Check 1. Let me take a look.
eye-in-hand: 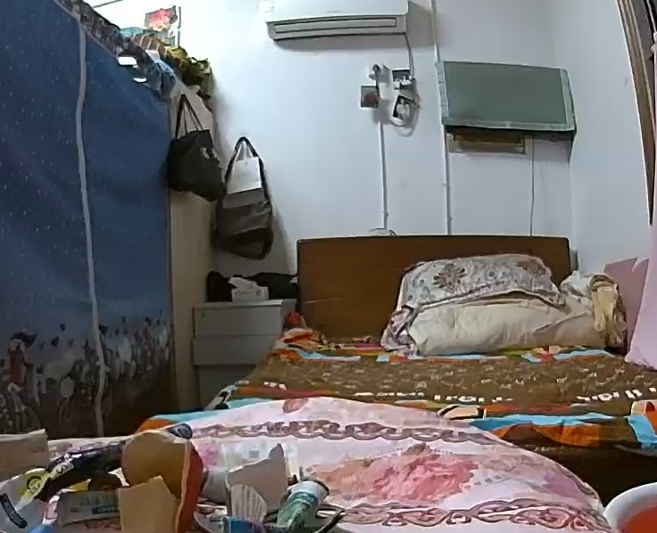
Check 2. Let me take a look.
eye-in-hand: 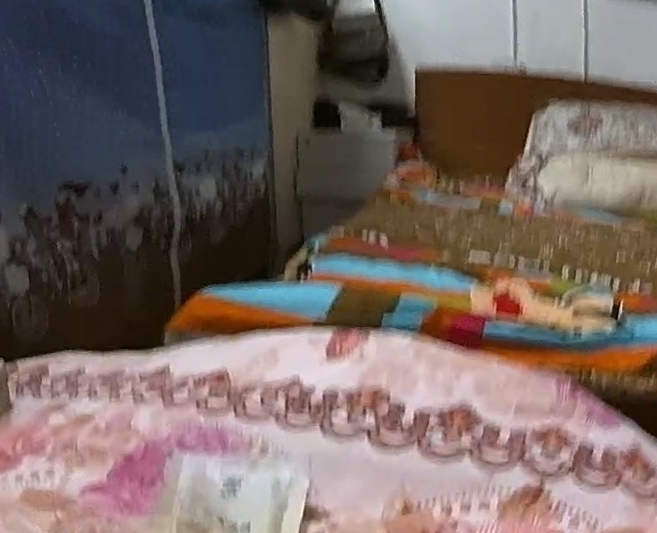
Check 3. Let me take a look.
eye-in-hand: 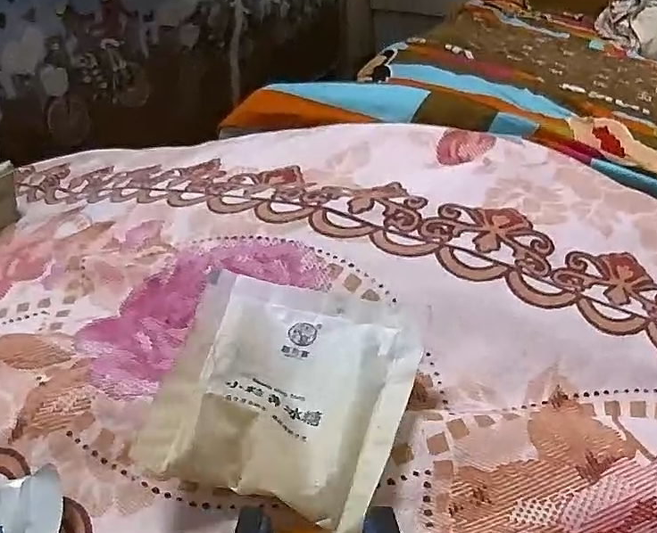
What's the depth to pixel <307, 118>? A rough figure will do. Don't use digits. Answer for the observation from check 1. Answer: Ten feet
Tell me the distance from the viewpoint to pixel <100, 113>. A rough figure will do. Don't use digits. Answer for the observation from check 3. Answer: Three feet
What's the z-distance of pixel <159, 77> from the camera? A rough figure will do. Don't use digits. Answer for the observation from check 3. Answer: Three feet
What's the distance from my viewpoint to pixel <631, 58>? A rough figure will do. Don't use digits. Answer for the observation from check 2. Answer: Seven feet
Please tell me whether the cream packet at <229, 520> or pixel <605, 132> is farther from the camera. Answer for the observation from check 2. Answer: Pixel <605, 132>
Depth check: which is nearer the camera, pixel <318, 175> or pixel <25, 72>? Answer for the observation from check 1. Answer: Pixel <25, 72>
